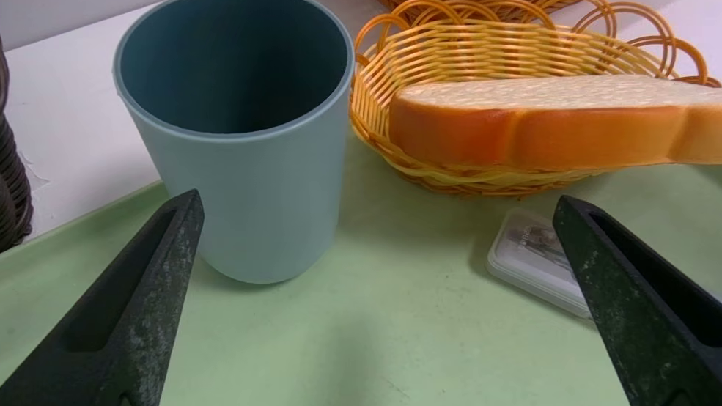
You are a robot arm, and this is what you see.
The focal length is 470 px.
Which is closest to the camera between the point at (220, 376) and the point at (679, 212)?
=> The point at (220, 376).
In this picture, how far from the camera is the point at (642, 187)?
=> 263 mm.
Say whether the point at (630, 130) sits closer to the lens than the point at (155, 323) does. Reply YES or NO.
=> NO.
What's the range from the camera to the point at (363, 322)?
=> 206 mm.
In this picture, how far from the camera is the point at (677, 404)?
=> 78 mm.
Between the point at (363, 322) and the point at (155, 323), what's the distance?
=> 130 mm.
